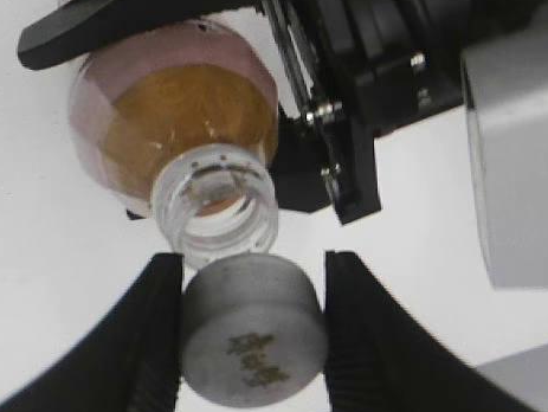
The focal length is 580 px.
Order the spot at pixel x=109, y=285 and the spot at pixel x=475, y=107 by distance to the camera: which is closest?
A. the spot at pixel x=475, y=107
B. the spot at pixel x=109, y=285
A. the spot at pixel x=475, y=107
Let me check the distance from the spot at pixel x=528, y=279 to the spot at pixel x=414, y=332.
A. 4 centimeters
B. 2 centimeters
C. 8 centimeters
D. 15 centimeters
C. 8 centimeters
Not the pixel distance, the real one: how far is the spot at pixel x=233, y=244 from the spot at pixel x=109, y=285?
A. 28 centimeters
B. 14 centimeters
A. 28 centimeters
Relative to the camera, is the spot at pixel x=528, y=279 nearer than the spot at pixel x=414, y=332?
A. No
B. Yes
A. No
